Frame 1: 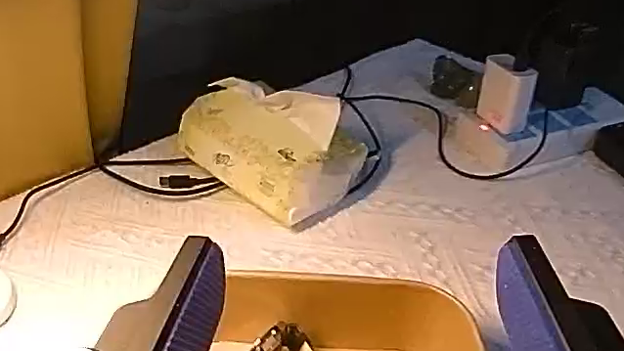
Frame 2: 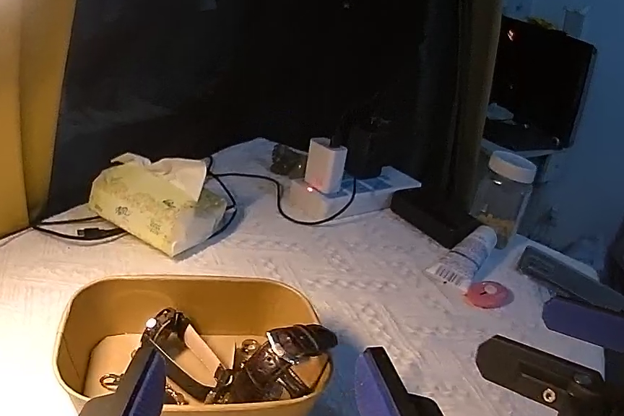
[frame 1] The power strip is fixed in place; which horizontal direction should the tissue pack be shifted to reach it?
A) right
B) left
A
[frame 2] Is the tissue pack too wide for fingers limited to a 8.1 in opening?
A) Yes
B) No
B
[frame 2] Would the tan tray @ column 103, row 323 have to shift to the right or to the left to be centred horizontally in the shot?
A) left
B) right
B
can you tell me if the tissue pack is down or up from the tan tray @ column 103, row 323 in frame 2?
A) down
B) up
B
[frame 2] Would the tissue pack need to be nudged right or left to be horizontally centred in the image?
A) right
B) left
A
